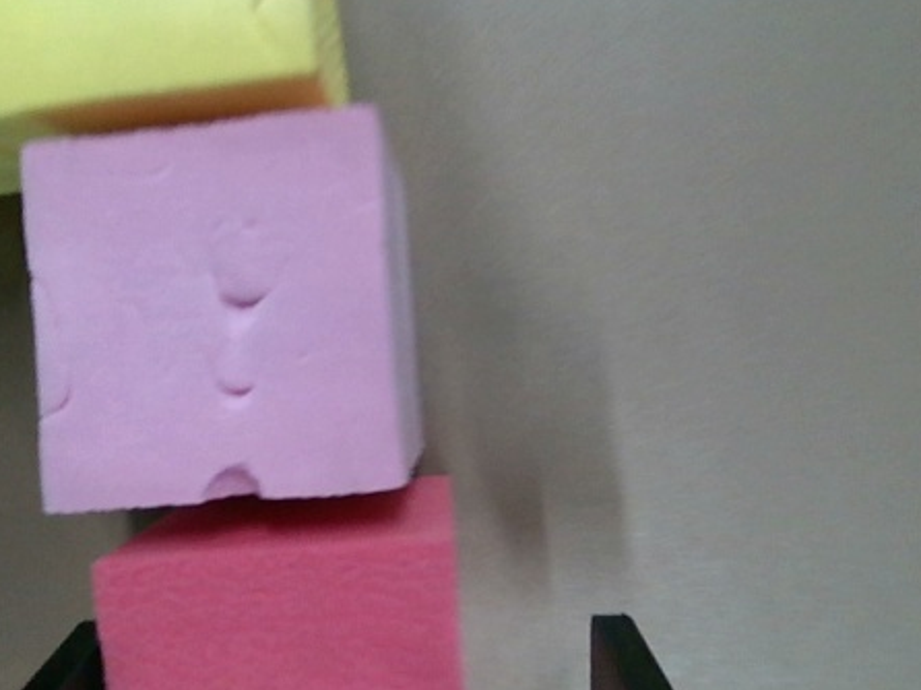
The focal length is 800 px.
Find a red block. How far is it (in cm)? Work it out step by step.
Position in the image: (281, 678)
Edge pixels: (105, 681), (459, 653)
Size in the image = √((459 − 105)² + (681 − 653)²) = 355 px
Real size ≈ 5.4 cm
Depth = focal length × real size ÷ size in the image = 800 × 5.4 ÷ 355 = 12.2 cm
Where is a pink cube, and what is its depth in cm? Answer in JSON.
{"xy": [221, 315], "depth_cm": 12.6}
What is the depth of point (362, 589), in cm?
12.0
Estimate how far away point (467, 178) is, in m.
0.19
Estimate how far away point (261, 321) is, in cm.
12.6
